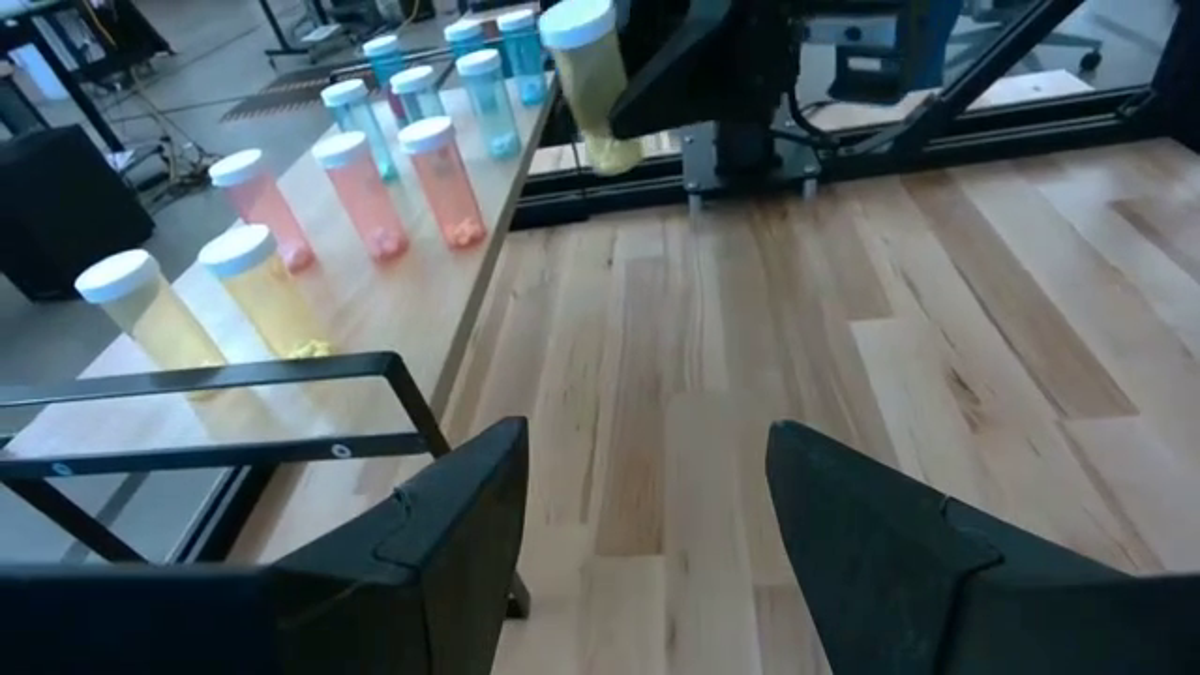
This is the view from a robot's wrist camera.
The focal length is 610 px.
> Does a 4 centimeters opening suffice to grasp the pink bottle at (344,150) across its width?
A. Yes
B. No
A
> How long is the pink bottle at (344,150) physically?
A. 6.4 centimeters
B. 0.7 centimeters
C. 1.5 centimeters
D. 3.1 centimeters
A
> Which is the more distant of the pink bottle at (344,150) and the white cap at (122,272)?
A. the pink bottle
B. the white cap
A
